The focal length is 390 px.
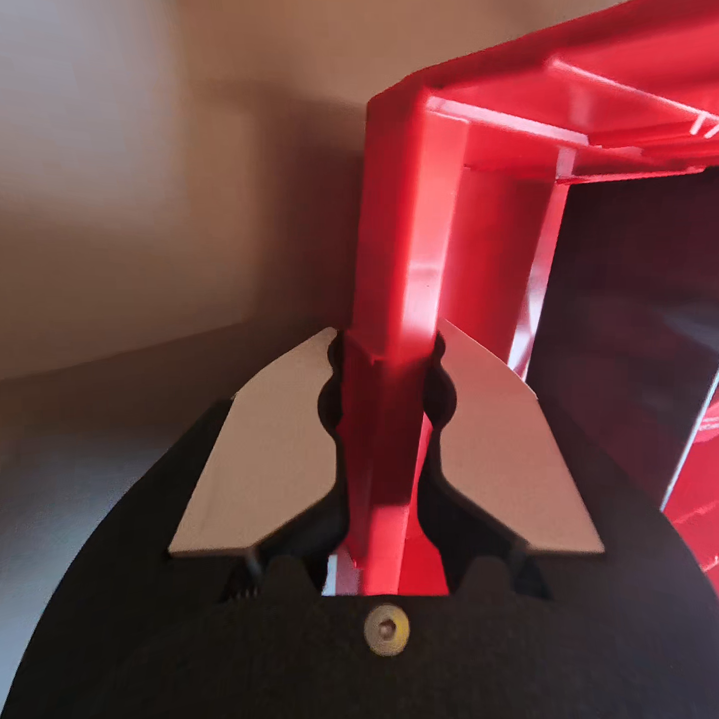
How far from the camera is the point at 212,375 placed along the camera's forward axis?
5.54 inches

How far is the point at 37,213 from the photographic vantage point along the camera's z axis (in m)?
0.107

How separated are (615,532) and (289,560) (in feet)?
0.175

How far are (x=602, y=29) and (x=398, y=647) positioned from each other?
0.091 metres

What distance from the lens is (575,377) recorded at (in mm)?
155

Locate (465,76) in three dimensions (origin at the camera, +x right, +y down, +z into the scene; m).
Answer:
(0.021, -0.054, 0.073)

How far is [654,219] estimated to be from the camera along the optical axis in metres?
0.121

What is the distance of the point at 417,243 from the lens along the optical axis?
3.63 inches

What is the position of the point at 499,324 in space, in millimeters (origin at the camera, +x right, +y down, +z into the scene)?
(63, -16, 168)

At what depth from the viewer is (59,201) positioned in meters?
0.107

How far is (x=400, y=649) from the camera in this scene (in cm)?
4.9

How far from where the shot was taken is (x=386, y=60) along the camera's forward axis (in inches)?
4.78

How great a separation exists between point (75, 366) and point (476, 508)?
12.2 cm

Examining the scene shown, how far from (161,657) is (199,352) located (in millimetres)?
99

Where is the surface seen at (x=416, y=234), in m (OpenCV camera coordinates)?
(0.014, -0.030, 0.091)

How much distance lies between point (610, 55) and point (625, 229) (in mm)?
93

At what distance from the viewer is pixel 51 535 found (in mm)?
141

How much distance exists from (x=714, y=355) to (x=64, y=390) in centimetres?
19.4
